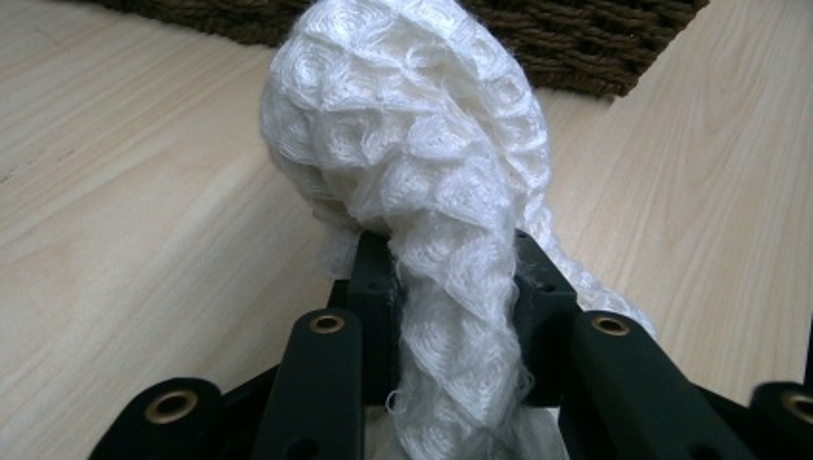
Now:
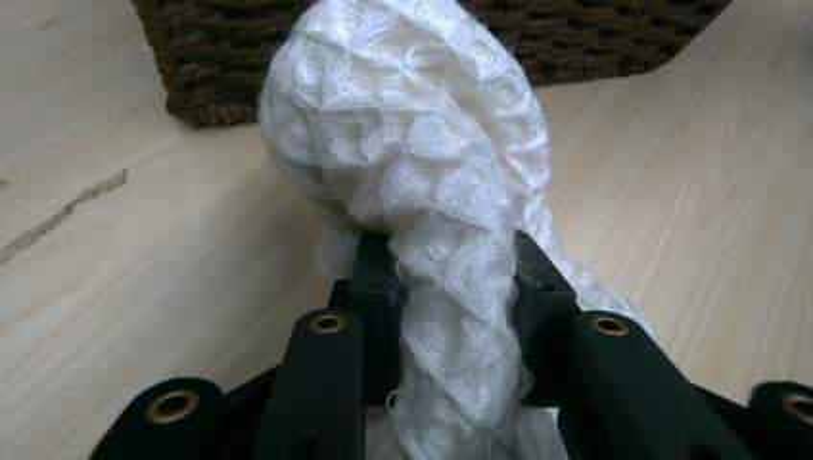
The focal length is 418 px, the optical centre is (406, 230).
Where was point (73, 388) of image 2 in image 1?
out of view
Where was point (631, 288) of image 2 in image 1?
hidden
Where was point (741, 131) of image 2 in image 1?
[706, 133]
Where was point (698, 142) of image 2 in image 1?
[662, 151]
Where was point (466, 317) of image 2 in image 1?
moved
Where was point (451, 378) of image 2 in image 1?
moved
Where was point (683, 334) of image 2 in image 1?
hidden
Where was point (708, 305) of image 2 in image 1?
[678, 339]
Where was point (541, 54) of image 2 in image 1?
hidden
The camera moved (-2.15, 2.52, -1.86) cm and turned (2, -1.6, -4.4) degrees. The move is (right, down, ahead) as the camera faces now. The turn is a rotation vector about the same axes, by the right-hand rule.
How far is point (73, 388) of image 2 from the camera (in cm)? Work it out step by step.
Match in image 1: out of view, so can't triangulate
Depth by eye ≈ 12.3 cm
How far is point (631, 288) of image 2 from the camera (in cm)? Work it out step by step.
Match in image 1: hidden, so can't triangulate
Depth by eye ≈ 17.5 cm
